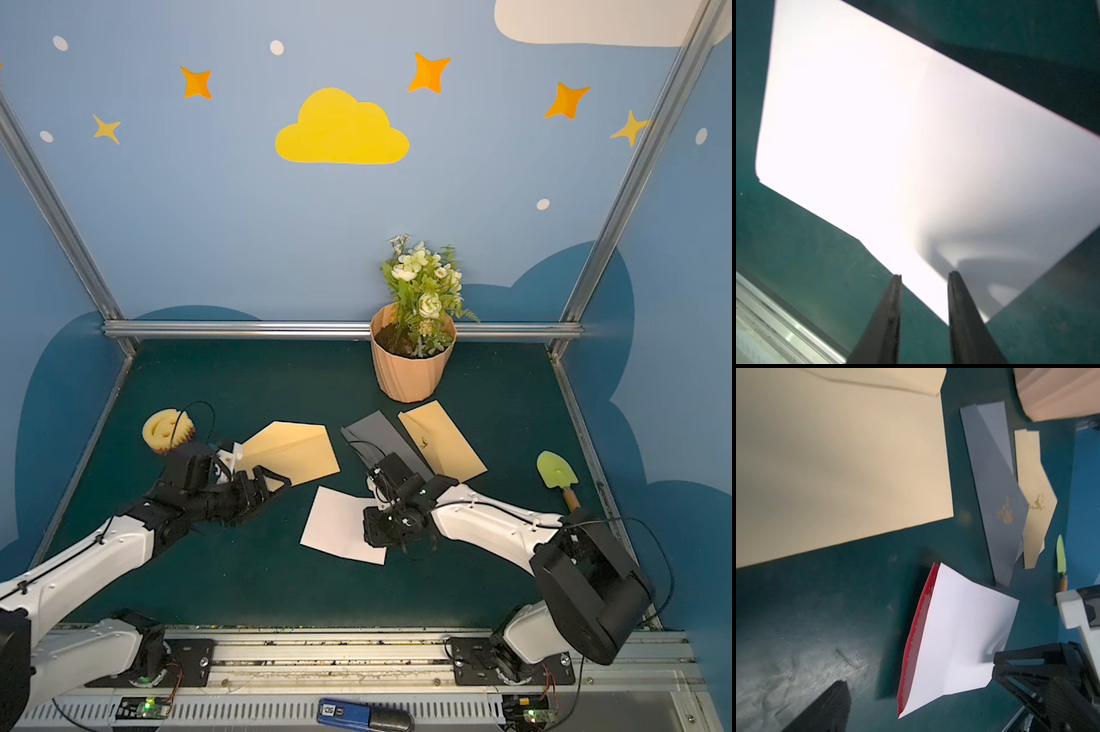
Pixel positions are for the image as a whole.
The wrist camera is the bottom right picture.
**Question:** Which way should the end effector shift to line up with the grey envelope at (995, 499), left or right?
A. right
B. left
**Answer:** A. right

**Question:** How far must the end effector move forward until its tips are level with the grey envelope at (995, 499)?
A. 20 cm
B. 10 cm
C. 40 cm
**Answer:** A. 20 cm

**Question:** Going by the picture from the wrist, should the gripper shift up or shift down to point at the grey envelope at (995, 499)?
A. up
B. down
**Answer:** A. up

